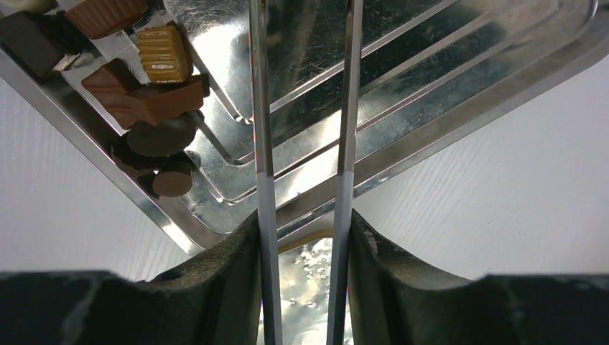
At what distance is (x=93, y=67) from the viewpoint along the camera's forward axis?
0.173m

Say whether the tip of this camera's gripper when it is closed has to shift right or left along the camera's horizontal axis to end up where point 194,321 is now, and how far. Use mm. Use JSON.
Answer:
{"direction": "left", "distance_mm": 18}

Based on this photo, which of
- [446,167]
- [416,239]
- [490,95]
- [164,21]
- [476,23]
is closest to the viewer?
[164,21]

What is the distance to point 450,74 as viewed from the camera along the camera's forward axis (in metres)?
0.209

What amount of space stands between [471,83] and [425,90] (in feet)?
0.111

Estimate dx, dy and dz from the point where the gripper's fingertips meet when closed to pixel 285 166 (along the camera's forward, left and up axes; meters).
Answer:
(0.070, 0.015, 0.024)

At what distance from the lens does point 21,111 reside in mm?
177

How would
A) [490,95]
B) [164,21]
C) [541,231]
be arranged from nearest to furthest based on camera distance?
[164,21] → [490,95] → [541,231]

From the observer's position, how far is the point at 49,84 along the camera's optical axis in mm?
167

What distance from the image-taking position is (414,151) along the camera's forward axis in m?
0.223

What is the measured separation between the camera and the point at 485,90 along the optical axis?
217mm

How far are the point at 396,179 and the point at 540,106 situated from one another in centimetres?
12.1

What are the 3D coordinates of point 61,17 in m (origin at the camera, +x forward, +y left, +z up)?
(0.158, 0.128, 0.080)

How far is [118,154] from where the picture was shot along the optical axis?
6.84 inches

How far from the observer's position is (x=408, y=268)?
0.254 ft

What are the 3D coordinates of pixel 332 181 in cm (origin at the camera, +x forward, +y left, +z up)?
(23.0, -1.7, -0.6)

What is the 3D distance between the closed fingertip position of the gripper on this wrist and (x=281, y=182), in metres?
0.078

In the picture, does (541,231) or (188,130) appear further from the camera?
(541,231)

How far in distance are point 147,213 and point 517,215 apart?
30.5 centimetres

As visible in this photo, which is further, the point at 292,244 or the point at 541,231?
the point at 541,231

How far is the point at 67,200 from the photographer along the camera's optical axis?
0.206m

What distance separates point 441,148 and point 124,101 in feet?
0.669

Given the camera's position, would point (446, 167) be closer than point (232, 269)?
No

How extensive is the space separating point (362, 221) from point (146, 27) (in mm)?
154

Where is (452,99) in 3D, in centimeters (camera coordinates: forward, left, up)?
(21.7, -10.1, 5.2)

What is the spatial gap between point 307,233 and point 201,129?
0.373 ft

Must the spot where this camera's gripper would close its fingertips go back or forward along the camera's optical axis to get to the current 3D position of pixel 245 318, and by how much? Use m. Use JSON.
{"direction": "back", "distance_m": 0.060}
